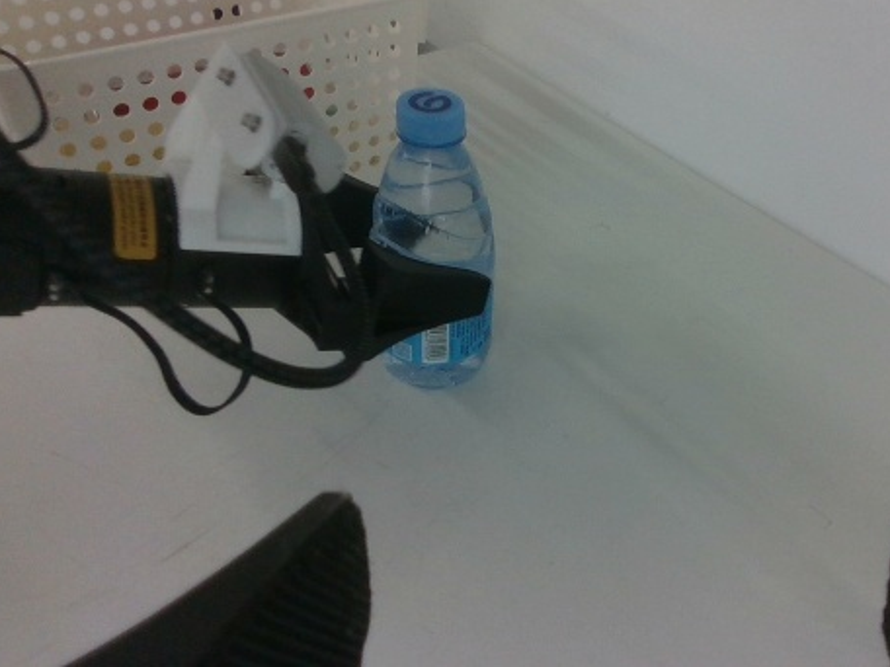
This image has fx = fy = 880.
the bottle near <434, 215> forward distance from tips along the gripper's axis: 309 millimeters
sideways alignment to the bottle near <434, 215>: left by 79 millimeters
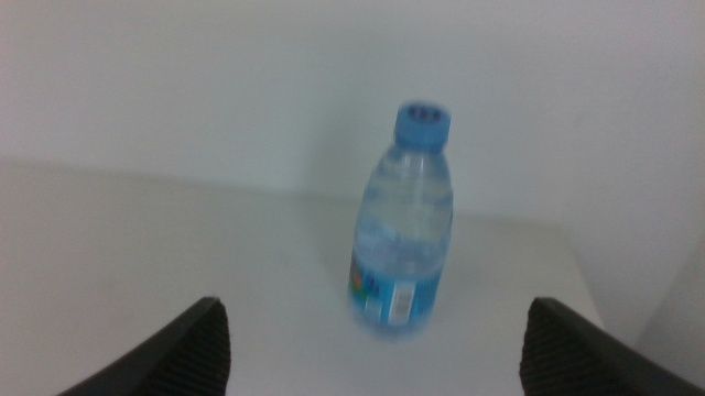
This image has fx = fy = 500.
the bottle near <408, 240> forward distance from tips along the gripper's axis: 188 millimeters
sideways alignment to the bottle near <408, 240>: right by 29 millimeters
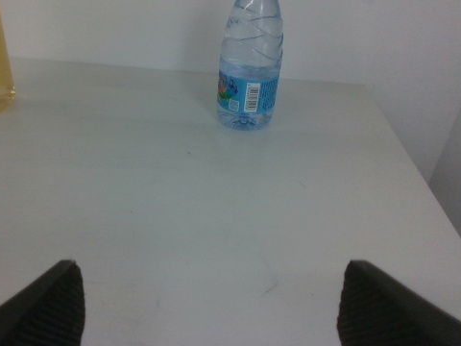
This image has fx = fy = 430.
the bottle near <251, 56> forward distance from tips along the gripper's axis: 355 millimeters
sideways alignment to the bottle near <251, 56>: right by 53 millimeters
